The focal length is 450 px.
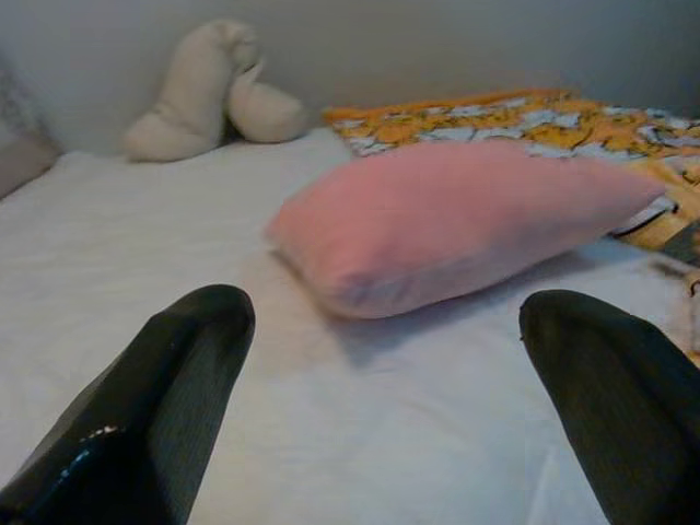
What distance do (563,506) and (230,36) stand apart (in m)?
1.136

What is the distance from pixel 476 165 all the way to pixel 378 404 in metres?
0.253

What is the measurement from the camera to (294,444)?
13.19 inches

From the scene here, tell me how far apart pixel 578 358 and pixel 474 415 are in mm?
286

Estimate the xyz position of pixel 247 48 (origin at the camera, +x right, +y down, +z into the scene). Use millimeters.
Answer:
(-263, -534, 1093)

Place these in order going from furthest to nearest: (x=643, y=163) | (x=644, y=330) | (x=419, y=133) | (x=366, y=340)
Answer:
(x=419, y=133)
(x=643, y=163)
(x=366, y=340)
(x=644, y=330)

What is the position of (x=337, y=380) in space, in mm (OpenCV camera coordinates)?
(-14, 100, 387)

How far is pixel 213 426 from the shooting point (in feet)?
0.278

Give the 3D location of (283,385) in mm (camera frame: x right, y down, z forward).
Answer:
(-61, 104, 385)

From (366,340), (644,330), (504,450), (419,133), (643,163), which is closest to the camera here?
(644,330)

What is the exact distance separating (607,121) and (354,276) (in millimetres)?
933

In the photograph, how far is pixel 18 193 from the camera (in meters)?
0.949

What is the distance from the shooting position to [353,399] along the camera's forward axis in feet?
1.202

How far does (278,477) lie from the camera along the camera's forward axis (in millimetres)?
314

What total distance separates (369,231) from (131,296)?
1.065 feet

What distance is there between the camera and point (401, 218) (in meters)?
0.395

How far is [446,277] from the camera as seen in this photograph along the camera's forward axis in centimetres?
40.2

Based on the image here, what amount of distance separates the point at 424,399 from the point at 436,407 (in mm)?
12

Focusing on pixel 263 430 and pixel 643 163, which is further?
pixel 643 163

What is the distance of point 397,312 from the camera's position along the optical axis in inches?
16.14

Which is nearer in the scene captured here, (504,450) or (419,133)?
(504,450)

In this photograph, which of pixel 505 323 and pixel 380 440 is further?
pixel 505 323

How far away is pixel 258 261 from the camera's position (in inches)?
23.06
